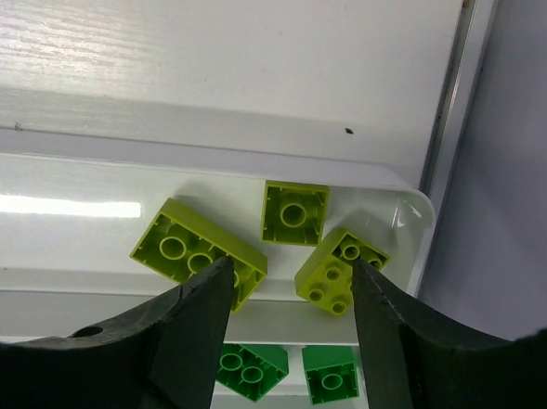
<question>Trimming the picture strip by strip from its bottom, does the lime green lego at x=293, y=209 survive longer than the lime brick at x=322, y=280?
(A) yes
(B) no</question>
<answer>A</answer>
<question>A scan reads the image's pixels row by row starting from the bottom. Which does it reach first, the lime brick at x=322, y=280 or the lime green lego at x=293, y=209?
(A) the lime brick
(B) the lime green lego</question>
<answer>A</answer>
